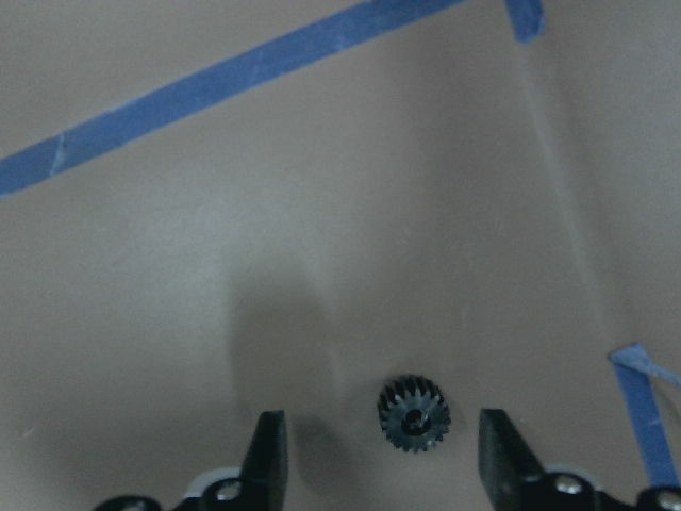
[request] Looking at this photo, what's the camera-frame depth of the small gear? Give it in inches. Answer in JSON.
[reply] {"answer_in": 6.2}
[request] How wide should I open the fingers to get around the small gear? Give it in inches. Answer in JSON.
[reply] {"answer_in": 0.9}
